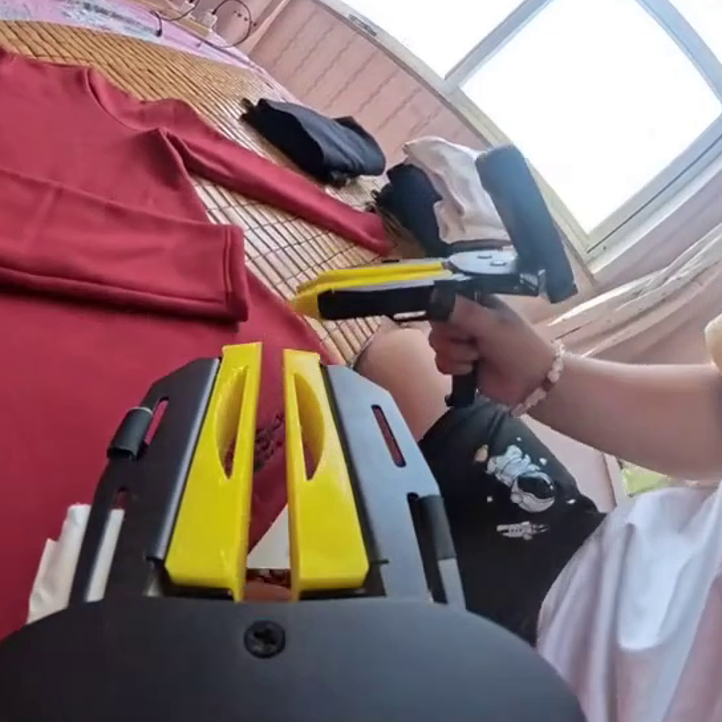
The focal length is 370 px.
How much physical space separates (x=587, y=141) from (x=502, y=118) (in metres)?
0.43

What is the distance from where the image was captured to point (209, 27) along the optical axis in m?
0.89

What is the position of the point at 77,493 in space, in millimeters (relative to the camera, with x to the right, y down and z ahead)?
(-145, 73, 151)

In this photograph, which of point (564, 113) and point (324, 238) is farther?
point (564, 113)

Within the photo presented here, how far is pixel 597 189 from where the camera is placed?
1.55 m

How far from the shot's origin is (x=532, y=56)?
52.80 inches

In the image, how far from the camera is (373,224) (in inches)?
27.31

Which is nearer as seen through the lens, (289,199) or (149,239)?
(149,239)

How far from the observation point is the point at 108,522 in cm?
5.9

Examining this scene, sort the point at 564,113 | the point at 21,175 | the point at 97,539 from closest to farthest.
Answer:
the point at 97,539 < the point at 21,175 < the point at 564,113

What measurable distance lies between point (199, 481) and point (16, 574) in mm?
148

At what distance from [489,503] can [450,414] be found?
102 millimetres

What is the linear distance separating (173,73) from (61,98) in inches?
15.06

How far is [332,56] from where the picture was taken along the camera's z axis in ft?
4.56

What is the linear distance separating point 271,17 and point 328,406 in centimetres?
202.4

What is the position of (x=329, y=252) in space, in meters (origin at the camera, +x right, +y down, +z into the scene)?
(-0.043, -0.161, 0.543)

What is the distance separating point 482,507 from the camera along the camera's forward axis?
30.9cm

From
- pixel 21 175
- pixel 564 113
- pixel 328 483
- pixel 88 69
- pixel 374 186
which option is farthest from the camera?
pixel 564 113

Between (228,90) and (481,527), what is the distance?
0.95 meters

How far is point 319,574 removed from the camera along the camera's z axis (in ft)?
0.20

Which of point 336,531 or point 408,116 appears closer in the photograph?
point 336,531

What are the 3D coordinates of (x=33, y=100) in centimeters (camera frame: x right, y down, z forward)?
(-35.5, -30.2, 24.5)

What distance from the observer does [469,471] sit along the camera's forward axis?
33.5 centimetres
